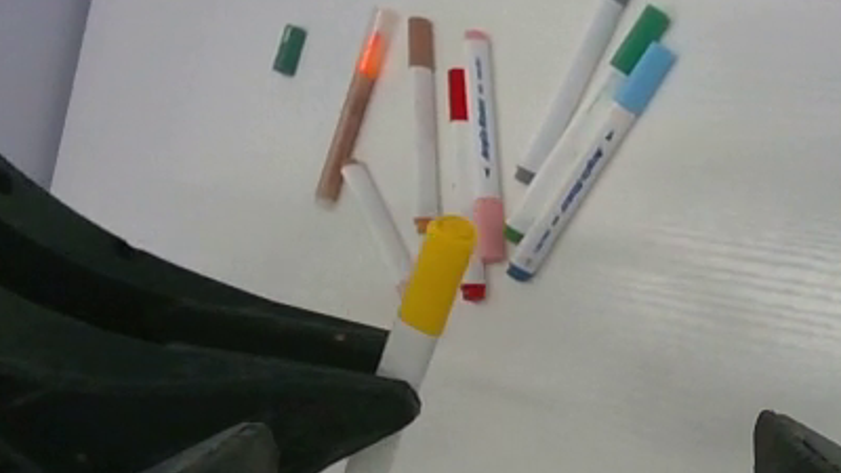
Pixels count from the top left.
Question: Euclidean distance, fingertips → the yellow pen cap @ <448, 238>?
a. 105 millimetres
b. 164 millimetres
c. 67 millimetres
Answer: c

Question: Need to know: does aligning with the green cap @ <650, 26> require a leftward move of the jaws?
a. No
b. Yes
Answer: a

Question: Along the gripper's pointing direction, how far is the fingertip plane from the white pen @ <636, 91>?
a. 472 millimetres
b. 228 millimetres
c. 328 millimetres
d. 158 millimetres
Answer: b

Question: How far past the fingertips, in the pointing direction, is the green cap @ <650, 26>?
a. 249 millimetres
b. 417 millimetres
c. 149 millimetres
d. 89 millimetres
Answer: a

Question: For the next grasp on the white pen @ <636, 91>, shift left or shift right?
a. right
b. left
Answer: a

